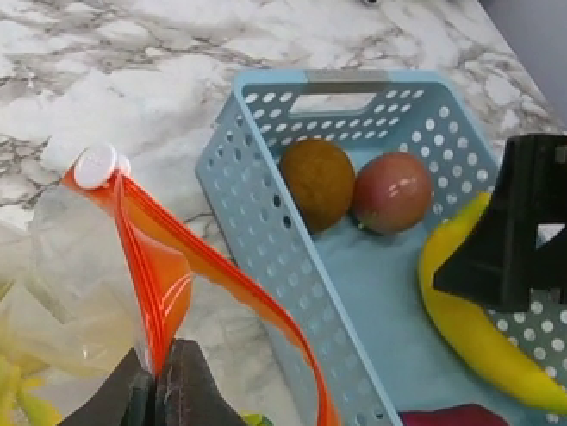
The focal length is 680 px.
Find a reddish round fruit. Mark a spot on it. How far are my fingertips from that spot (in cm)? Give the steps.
Where the fingertips would meet: at (163, 355), depth: about 14.9 cm
Reddish round fruit: at (390, 200), depth: about 48.0 cm
Ahead = object depth - fingertip depth = 48.0 - 14.9 = 33.1 cm
Right of the fingertips: about 14.5 cm
Down from the fingertips: about -6.9 cm
Distance = sqrt(ahead^2 + right^2 + down^2) = sqrt(33.1^2 + 14.5^2 + (-6.9)^2) = 36.8 cm
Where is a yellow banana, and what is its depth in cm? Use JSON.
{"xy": [462, 323], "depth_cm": 47.3}
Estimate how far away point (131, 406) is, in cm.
10.3
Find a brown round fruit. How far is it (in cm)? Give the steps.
Pixel: (317, 171)
Edge pixels: (302, 142), (340, 218)
Size in the image = sqrt((340 - 302)^2 + (218 - 142)^2) = 85 px
Physical size: about 6.0 cm
Depth = focal length * physical size / size in the image = 680 * 6.0 / 85 = 48.0 cm
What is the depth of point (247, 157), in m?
0.418
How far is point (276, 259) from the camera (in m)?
0.412
